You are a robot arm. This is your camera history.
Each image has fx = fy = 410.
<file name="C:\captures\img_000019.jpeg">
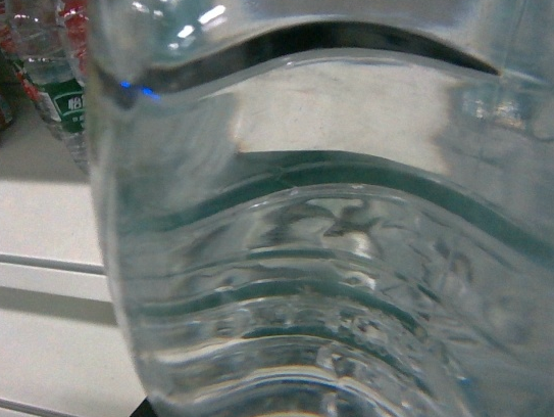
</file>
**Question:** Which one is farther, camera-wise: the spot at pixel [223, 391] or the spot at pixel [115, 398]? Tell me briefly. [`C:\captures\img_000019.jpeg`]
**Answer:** The spot at pixel [115, 398].

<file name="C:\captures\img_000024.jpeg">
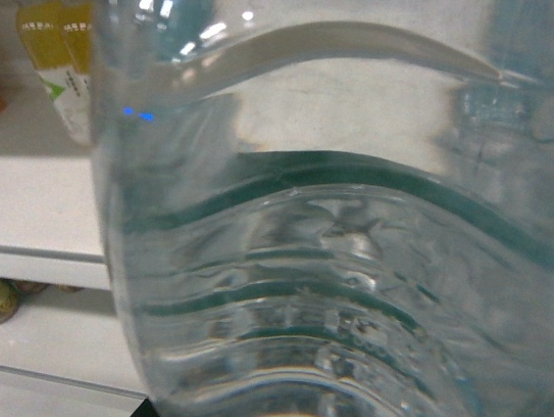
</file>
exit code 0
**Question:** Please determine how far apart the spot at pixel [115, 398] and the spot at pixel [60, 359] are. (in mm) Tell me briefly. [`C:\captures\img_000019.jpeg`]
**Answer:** Best guess: 116 mm.

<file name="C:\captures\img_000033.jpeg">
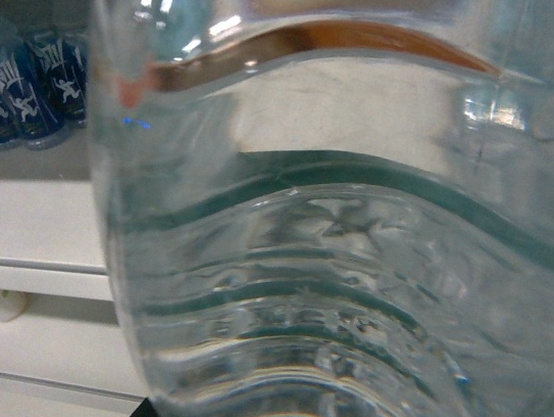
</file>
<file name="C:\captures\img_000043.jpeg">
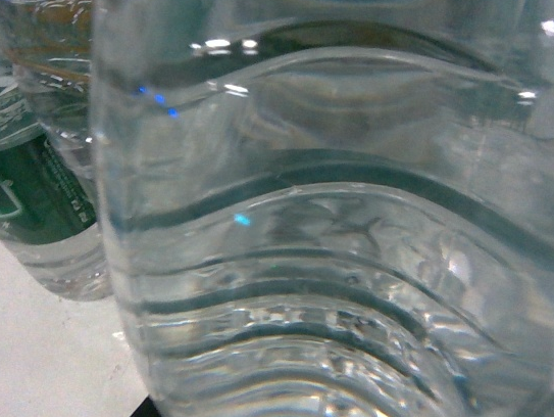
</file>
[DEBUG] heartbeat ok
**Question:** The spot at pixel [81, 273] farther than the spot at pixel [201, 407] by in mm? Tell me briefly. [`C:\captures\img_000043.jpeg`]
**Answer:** By about 122 mm.

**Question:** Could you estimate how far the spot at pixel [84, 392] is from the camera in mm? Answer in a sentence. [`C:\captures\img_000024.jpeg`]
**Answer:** The camera is 588 mm from the spot at pixel [84, 392].

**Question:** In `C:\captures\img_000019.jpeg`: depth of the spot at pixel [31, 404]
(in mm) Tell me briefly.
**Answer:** Roughly 537 mm from the viewpoint.

